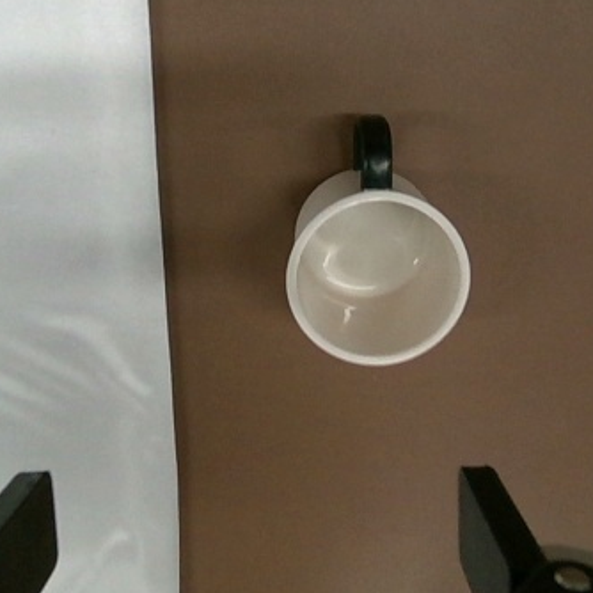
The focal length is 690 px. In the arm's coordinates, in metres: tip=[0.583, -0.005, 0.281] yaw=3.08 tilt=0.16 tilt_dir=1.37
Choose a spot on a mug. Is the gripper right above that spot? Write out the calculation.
Mug: at (377, 272)
Where the gripper would land: (292, 203)
Gap right in the picture ≈ 0.054 m
Gap up in the picture ≈ -0.046 m
Picture right, in the arm's axes = (cos(yaw), sin(yaw)) = (cos(3.08), sin(3.08)) = (-0.998, 0.062)
Picture up, in the arm's axes = (-sin(yaw), cos(yaw)) = (-0.062, -0.998)
Move = gap right · picture right + gap up · picture up = 0.054 · (-0.998, 0.062) + (-0.046) · (-0.062, -0.998) = (-0.051, 0.049) m
New position = tip + move = (0.583, -0.005) + (-0.051, 0.049) = (0.532, 0.044) m
Distance to move = √((-0.051)² + 0.049²) = 0.071 m
Lined up (within 0.02 m)? 0.071 ≥ 0.02, so no
